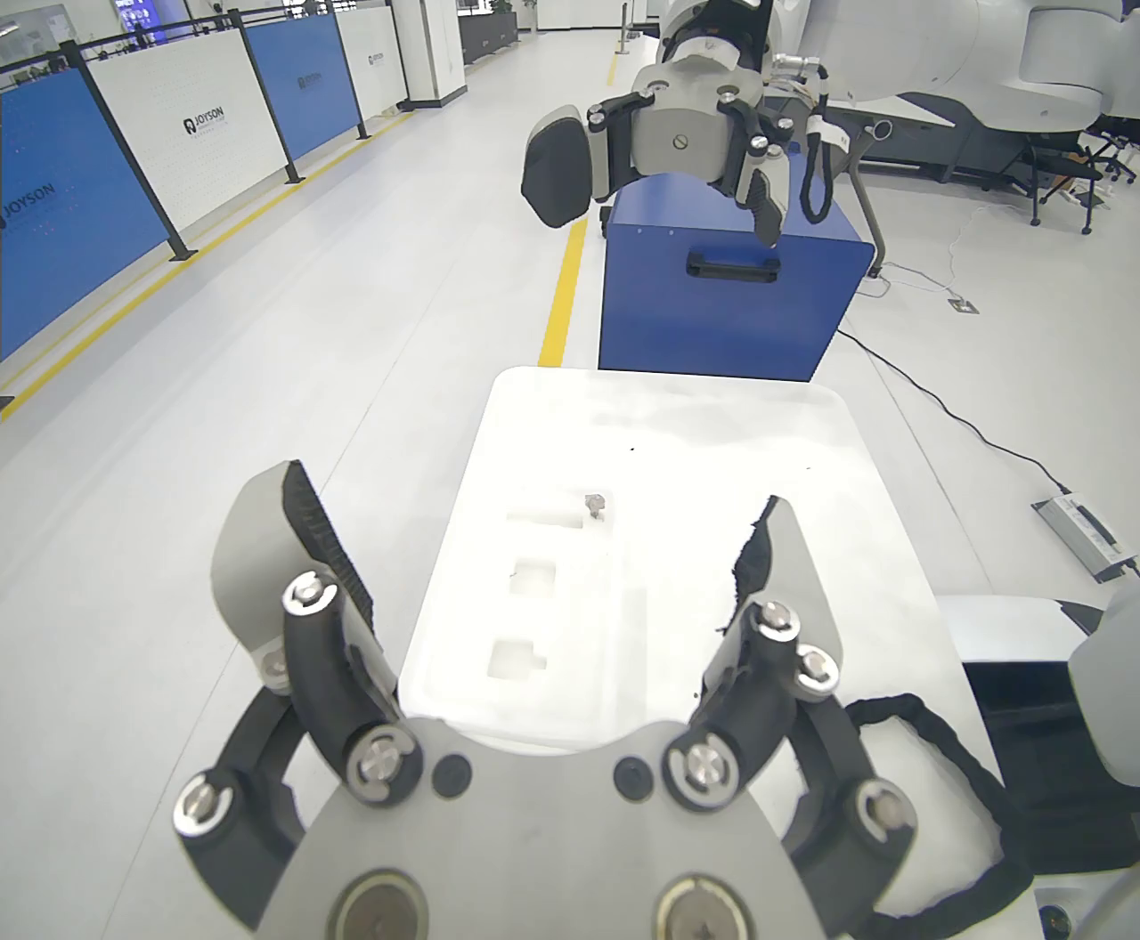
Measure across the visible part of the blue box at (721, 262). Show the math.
Real span ≈ 40.6 cm
Edge pixels: (606, 255), (866, 271)
Apparent span = √((866 − 606)² + (271 − 255)²) = 260 px
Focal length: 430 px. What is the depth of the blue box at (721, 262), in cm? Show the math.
Distance from the camera = focal length × real span / apparent span = 430 × 40.6 / 260 = 67.1 cm
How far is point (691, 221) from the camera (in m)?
0.667
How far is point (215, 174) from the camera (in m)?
2.804
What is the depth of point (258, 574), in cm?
7.9
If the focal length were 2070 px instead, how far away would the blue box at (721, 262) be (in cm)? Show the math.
Distance from the camera = focal length × real span / apparent span = 2070 × 40.6 / 260 = 323.2 cm
